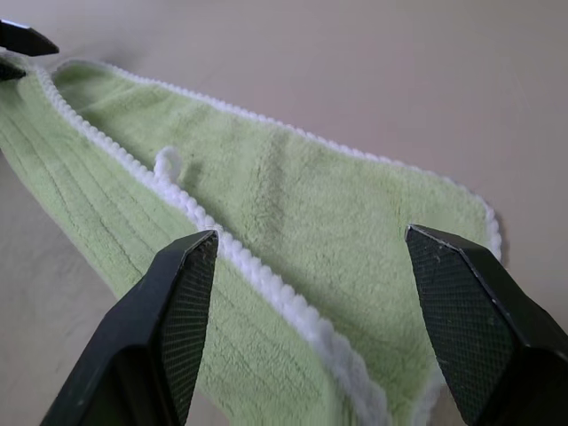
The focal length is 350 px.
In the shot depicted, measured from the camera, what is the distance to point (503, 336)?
6.0 centimetres

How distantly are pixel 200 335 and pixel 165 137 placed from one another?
18.4cm

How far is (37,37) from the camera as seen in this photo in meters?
0.306

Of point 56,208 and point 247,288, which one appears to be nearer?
point 247,288

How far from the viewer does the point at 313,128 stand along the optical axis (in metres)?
0.216

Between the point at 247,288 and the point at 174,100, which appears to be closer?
the point at 247,288

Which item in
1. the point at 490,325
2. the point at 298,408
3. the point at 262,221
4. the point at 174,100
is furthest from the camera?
the point at 174,100

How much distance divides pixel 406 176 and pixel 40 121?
0.847 ft

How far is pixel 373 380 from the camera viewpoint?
0.123m

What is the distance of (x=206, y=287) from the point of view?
91mm

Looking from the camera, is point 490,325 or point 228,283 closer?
point 490,325

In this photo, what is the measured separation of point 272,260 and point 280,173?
0.056m

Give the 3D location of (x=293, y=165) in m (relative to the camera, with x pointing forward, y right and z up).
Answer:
(0.197, 0.008, 0.026)

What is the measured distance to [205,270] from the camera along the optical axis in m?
0.091

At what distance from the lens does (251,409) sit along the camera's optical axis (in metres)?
0.127

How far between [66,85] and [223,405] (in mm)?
304

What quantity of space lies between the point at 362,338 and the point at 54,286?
0.160m

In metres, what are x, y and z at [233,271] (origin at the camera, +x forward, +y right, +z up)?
(0.153, -0.020, -0.026)

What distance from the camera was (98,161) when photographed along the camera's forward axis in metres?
0.221

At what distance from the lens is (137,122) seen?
0.844ft

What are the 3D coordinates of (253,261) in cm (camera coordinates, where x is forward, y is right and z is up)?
(15.5, -1.1, -2.1)

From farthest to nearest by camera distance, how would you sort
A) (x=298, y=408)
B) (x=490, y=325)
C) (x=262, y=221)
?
(x=262, y=221)
(x=298, y=408)
(x=490, y=325)

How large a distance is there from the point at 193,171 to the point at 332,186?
0.275 feet
